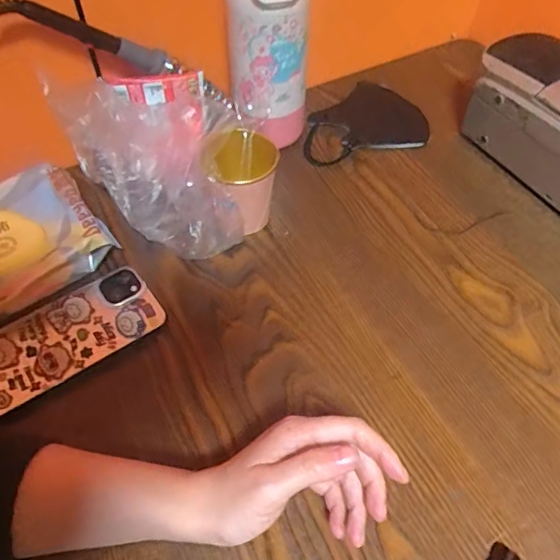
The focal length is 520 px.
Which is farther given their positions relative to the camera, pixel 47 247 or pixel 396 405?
pixel 47 247

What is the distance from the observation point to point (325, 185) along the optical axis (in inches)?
21.07

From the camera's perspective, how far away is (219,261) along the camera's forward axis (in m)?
0.478

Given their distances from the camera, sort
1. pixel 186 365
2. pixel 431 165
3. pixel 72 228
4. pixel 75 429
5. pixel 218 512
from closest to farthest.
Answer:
1. pixel 218 512
2. pixel 75 429
3. pixel 186 365
4. pixel 72 228
5. pixel 431 165

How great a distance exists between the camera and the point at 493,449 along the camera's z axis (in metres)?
0.368

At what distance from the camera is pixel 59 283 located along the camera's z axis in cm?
44.1

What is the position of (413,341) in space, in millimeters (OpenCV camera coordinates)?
(108, 50, 423)

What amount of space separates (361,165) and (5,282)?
353mm

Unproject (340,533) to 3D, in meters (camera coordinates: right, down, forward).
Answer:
(0.036, 0.153, 0.315)

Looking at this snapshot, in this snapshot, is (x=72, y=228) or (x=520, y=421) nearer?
(x=520, y=421)

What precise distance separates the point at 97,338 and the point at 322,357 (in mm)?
180

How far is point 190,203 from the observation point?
499 millimetres

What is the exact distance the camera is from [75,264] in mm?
447

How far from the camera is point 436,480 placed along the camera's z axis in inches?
14.04

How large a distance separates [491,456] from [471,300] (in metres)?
0.131

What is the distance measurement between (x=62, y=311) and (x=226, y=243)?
149mm

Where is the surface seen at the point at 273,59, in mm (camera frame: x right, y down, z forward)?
(-6, -203, 480)

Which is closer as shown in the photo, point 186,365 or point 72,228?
point 186,365

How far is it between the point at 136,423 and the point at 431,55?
0.578 m

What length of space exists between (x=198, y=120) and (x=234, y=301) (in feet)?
0.590

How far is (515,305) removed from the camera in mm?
439

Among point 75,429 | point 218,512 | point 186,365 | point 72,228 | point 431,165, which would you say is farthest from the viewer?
point 431,165

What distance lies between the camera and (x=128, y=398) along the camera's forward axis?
0.387 meters
